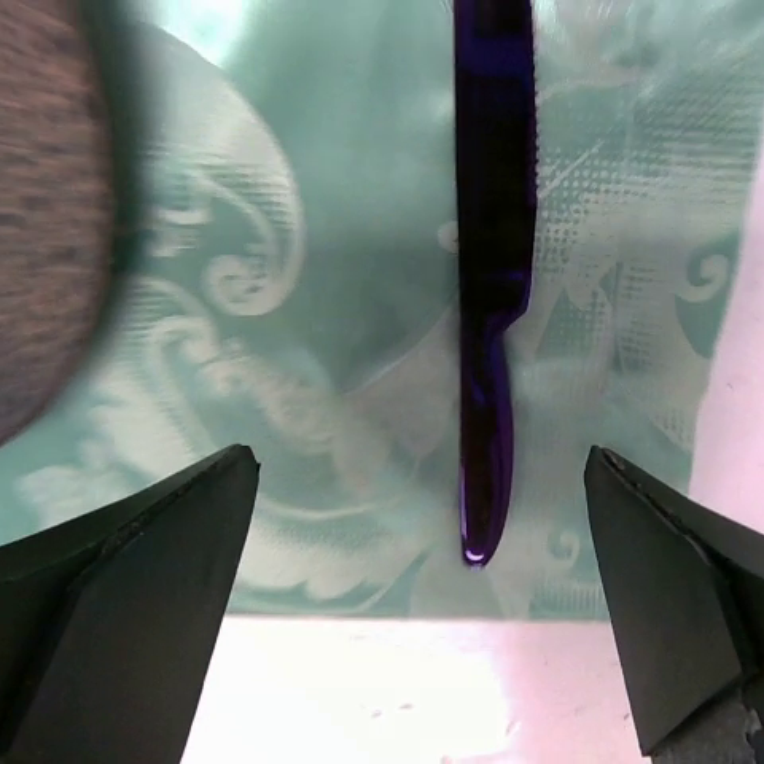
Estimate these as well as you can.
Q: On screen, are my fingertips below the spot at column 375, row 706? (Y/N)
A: N
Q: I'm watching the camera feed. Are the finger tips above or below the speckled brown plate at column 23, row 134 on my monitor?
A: below
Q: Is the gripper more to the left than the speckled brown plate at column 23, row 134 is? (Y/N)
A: N
